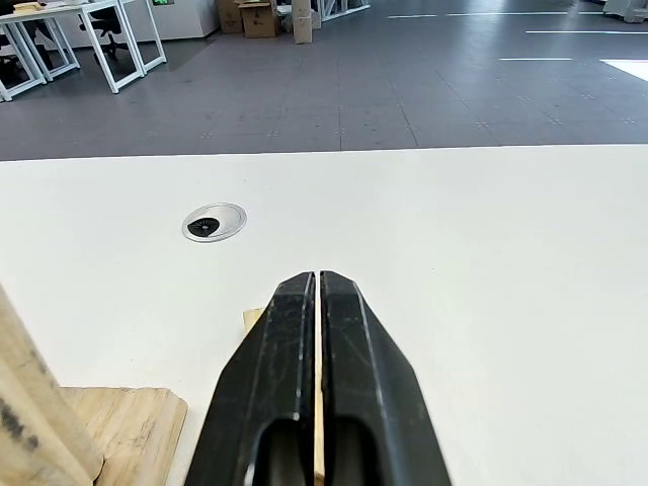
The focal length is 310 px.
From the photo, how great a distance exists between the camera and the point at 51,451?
109 millimetres

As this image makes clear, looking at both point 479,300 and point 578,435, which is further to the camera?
point 479,300

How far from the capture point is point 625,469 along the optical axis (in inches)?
5.66

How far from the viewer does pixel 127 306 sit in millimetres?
229

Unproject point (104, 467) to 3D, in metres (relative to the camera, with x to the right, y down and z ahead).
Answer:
(-0.097, 0.092, 0.137)

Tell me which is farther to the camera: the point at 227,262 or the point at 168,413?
the point at 227,262

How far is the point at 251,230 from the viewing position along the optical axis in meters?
0.28

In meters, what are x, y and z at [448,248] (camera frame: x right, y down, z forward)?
(0.105, -0.012, 0.254)

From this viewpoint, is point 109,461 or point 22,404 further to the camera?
point 109,461

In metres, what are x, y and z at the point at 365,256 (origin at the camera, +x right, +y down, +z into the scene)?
(0.037, -0.005, 0.253)

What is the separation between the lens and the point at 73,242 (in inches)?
11.19

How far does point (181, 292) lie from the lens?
23.6 cm

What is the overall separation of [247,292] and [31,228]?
24.7cm

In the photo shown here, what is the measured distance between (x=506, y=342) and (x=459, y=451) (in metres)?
0.08

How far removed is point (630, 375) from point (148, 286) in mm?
324

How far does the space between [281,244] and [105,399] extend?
15.9 cm

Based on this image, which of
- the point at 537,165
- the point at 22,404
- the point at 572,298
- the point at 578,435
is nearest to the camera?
the point at 22,404

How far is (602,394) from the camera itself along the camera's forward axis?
0.554ft

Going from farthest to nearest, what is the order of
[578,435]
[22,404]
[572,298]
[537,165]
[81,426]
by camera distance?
[537,165]
[572,298]
[578,435]
[81,426]
[22,404]

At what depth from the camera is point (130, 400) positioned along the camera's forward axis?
0.16m

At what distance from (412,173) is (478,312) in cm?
17.9

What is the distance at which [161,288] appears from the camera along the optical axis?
0.24 m

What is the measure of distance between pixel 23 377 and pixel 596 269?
1.090 ft
